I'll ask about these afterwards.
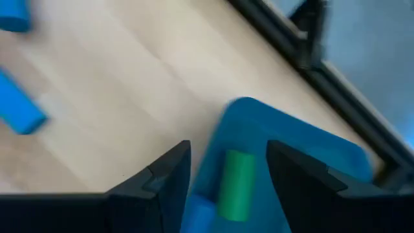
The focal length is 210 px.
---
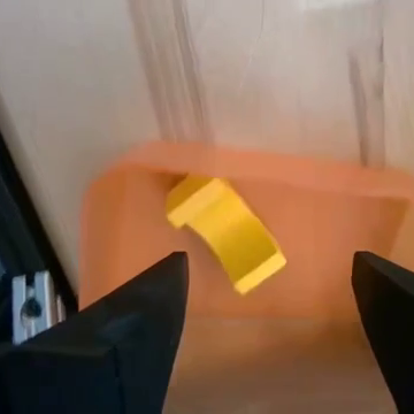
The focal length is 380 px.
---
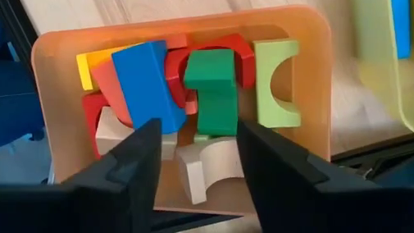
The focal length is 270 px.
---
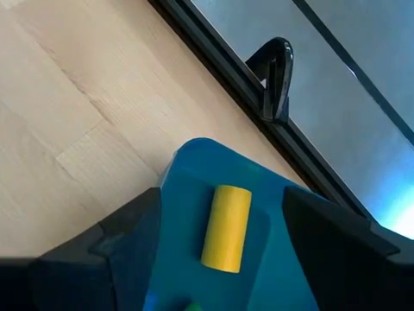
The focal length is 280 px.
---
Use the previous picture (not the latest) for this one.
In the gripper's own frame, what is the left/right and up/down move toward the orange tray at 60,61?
To point right at the orange tray at 60,61, I need to shift 97 millimetres to the left and 4 millimetres up.

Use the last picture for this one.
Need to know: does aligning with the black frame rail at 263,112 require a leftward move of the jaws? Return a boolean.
False

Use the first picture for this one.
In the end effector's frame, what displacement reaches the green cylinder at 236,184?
The displacement from the fingertips to the green cylinder at 236,184 in the end-effector frame is 18 millimetres to the right, 76 millimetres down and 69 millimetres forward.

